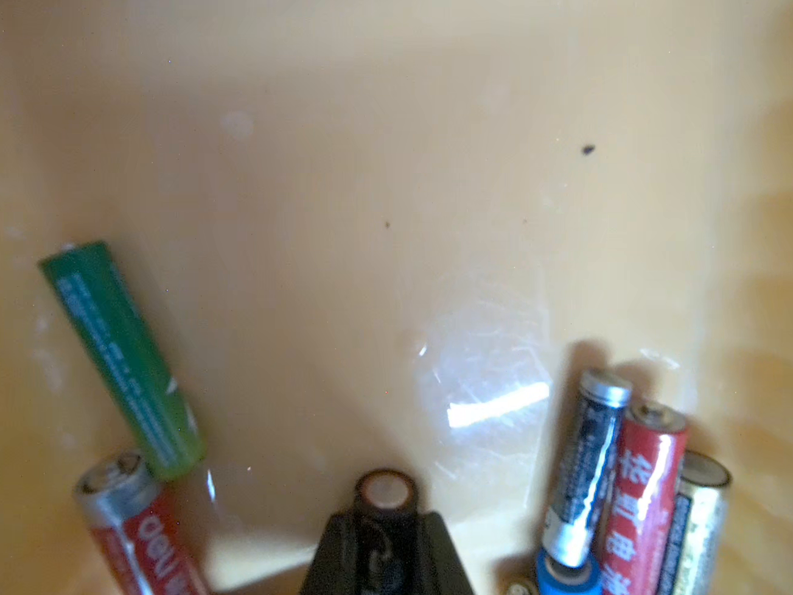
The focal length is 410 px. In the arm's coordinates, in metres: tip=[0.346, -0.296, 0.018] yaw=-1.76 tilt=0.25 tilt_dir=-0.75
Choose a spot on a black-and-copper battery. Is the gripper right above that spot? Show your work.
Black-and-copper battery: pixel (385, 503)
Going straight down, the gripper lands at: (388, 529)
Gap right in the image ≈ -0.002 m
Gap up in the image ≈ 0.015 m
Image right, in the arm's axes = (cos(yaw), sin(yaw)) = (cos(-1.76), sin(-1.76)) = (-0.188, -0.982)
Image up, in the arm's axes = (-sin(yaw), cos(yaw)) = (0.982, -0.188)
Move = gap right × image right + gap up × image up = -0.002 × (-0.188, -0.982) + 0.015 × (0.982, -0.188) = (0.015, -0.001) m
Target = tip + move = (0.346, -0.296) + (0.015, -0.001) = (0.361, -0.297) m
Distance to move = √(0.015² + (-0.001)²) = 0.015 m
Lined up (within 0.02 m)? 0.015 < 0.02, so yes
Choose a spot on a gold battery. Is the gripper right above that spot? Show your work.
Gold battery: pixel (687, 547)
Going straight down, the gripper lands at: (388, 529)
Gap right in the image ≈ 0.065 m
Gap up in the image ≈ -0.001 m
Image right, in the arm's axes = (cos(yaw), sin(yaw)) = (cos(-1.76), sin(-1.76)) = (-0.188, -0.982)
Image up, in the arm's axes = (-sin(yaw), cos(yaw)) = (0.982, -0.188)
Move = gap right × image right + gap up × image up = 0.065 × (-0.188, -0.982) + (-0.001) × (0.982, -0.188) = (-0.013, -0.064) m
Target = tip + move = (0.346, -0.296) + (-0.013, -0.064) = (0.333, -0.360) m
Distance to move = √((-0.013)² + (-0.064)²) = 0.065 m
Lined up (within 0.02 m)? 0.065 ≥ 0.02, so no
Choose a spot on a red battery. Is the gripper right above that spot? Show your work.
Red battery: pixel (145, 565)
Going straight down, the gripper lands at: (388, 529)
Gap right in the image ≈ -0.050 m
Gap up in the image ≈ 0.005 m (measured parallel to the ground, though from here the point appears below the landing spot)
Image right, in the arm's axes = (cos(yaw), sin(yaw)) = (cos(-1.76), sin(-1.76)) = (-0.188, -0.982)
Image up, in the arm's axes = (-sin(yaw), cos(yaw)) = (0.982, -0.188)
Move = gap right × image right + gap up × image up = -0.050 × (-0.188, -0.982) + 0.005 × (0.982, -0.188) = (0.014, 0.048) m
Target = tip + move = (0.346, -0.296) + (0.014, 0.048) = (0.360, -0.248) m
Distance to move = √(0.014² + 0.048²) = 0.050 m
Lined up (within 0.02 m)? 0.050 ≥ 0.02, so no
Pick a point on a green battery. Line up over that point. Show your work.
Green battery: pixel (122, 361)
Going straight down, the gripper lands at: (388, 529)
Gap right in the image ≈ -0.049 m
Gap up in the image ≈ 0.045 m
Image right, in the arm's axes = (cos(yaw), sin(yaw)) = (cos(-1.76), sin(-1.76)) = (-0.188, -0.982)
Image up, in the arm's axes = (-sin(yaw), cos(yaw)) = (0.982, -0.188)
Move = gap right × image right + gap up × image up = -0.049 × (-0.188, -0.982) + 0.045 × (0.982, -0.188) = (0.053, 0.040) m
Target = tip + move = (0.346, -0.296) + (0.053, 0.040) = (0.399, -0.256) m
Distance to move = √(0.053² + 0.040²) = 0.066 m
Lined up to begin with (within 0.02 m)? 0.066 ≥ 0.02, so no
